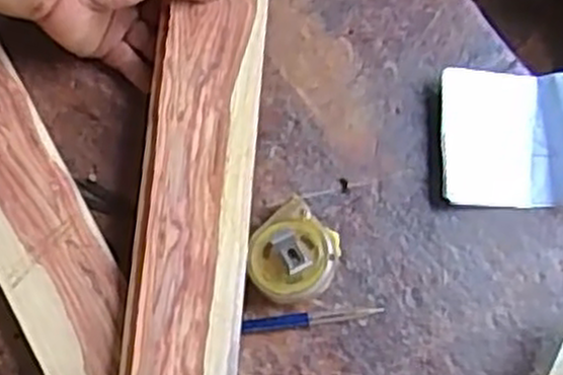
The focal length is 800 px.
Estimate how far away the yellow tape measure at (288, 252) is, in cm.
58.7
